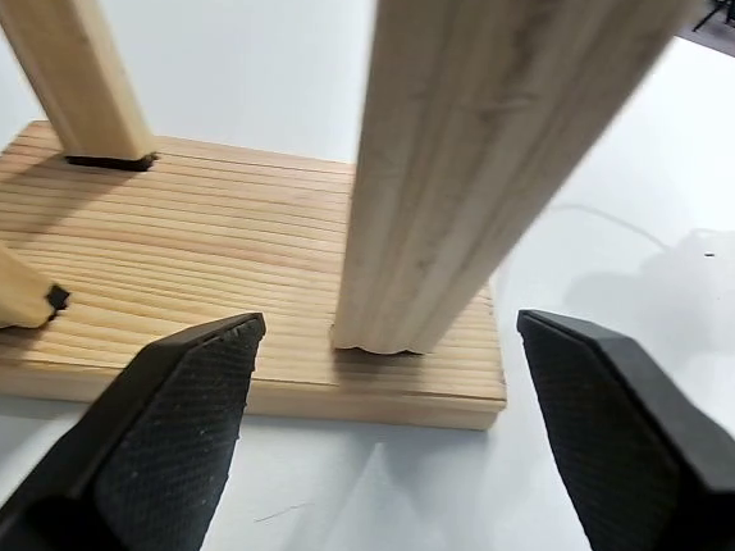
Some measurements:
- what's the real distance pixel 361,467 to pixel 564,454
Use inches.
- 3.3 in
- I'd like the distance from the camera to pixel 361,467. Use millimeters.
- 139 mm
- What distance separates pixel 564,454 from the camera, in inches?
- 2.9 in
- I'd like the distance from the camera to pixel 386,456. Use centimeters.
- 14.2 cm
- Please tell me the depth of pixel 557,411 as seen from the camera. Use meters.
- 0.078 m
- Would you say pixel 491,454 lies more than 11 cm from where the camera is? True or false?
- true
